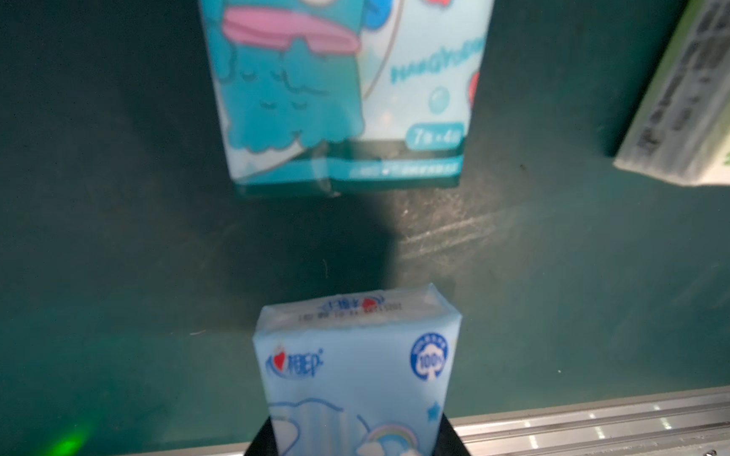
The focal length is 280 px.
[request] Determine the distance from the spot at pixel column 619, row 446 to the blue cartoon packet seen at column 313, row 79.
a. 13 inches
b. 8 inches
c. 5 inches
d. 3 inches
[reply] a.
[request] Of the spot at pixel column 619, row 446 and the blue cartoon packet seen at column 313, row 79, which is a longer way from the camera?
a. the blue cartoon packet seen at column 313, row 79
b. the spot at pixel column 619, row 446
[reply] b.
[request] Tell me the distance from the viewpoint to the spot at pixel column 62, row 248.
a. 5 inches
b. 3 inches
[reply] b.
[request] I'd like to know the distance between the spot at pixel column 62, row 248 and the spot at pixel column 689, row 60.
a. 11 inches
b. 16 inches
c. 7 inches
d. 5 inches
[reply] c.
